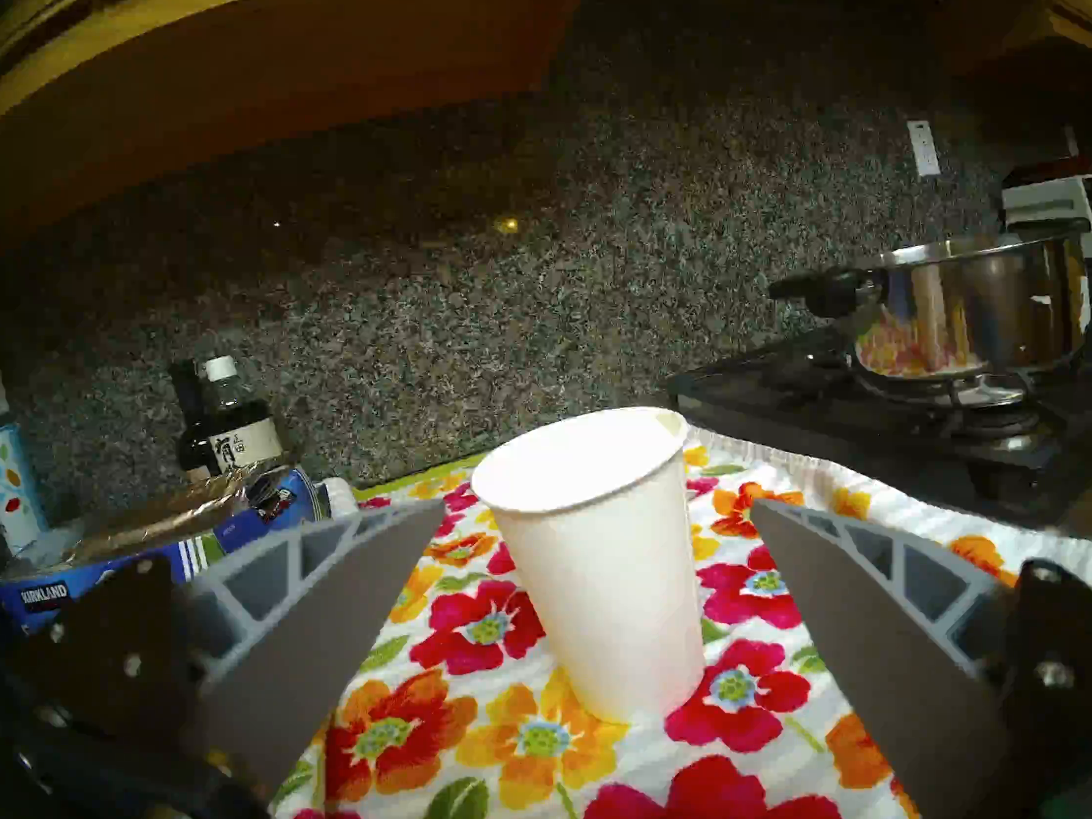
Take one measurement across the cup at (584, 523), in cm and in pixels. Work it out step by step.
Actual size ≈ 12.4 cm
Edge pixels: (577, 417), (597, 716)
Size in pixels = sqrt((597 - 577)^2 + (716 - 417)^2) = 300 px
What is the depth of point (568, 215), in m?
0.658
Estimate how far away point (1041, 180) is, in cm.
84.5
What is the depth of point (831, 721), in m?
0.147
